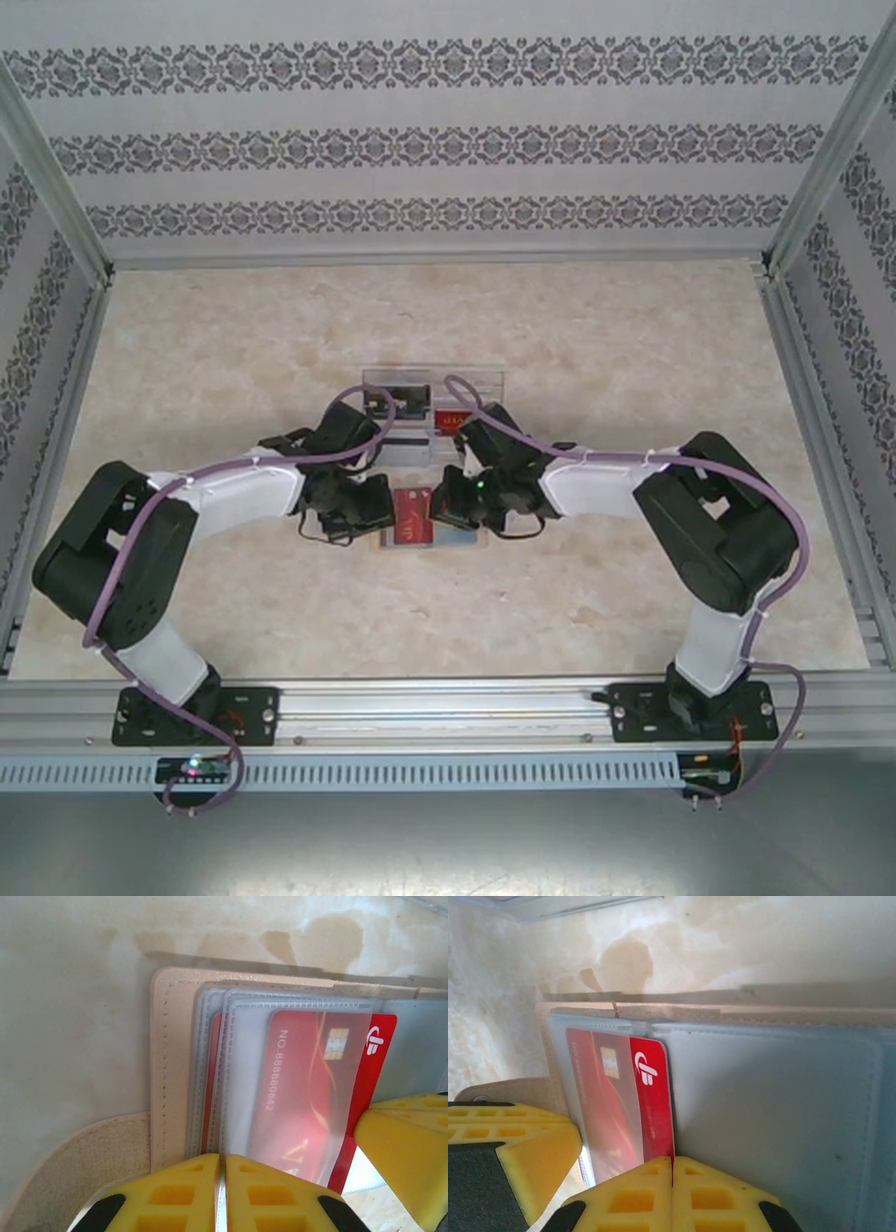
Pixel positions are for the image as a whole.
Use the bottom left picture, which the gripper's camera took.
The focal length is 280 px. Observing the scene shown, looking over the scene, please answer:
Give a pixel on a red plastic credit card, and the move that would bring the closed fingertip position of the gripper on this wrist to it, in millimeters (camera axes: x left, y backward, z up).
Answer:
[308,1085], offset (-30, -2, 28)

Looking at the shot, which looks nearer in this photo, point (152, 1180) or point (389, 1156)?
point (152, 1180)

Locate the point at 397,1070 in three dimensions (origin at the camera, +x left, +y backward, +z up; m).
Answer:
(-0.077, -0.119, -0.002)

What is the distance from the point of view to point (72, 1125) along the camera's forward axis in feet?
0.246

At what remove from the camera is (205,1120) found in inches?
3.50

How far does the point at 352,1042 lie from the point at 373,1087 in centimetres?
2.6

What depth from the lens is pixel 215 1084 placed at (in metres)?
0.085

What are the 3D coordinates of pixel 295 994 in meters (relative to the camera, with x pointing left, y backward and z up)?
(-0.023, -0.083, 0.022)

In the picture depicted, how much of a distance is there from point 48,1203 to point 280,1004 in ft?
0.264

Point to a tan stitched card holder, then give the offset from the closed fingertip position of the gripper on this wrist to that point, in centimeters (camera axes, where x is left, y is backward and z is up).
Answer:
[171, 1071], offset (1.5, 1.3, 3.3)

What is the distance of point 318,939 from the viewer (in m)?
0.087

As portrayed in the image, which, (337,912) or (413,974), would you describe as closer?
(337,912)

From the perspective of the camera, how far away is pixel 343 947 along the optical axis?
0.300ft

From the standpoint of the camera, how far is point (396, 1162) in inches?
3.78

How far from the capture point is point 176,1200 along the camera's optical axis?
0.237 feet

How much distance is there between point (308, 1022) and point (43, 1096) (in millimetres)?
78

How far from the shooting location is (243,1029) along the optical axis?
8.1 centimetres

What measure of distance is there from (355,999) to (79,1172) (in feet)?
0.325
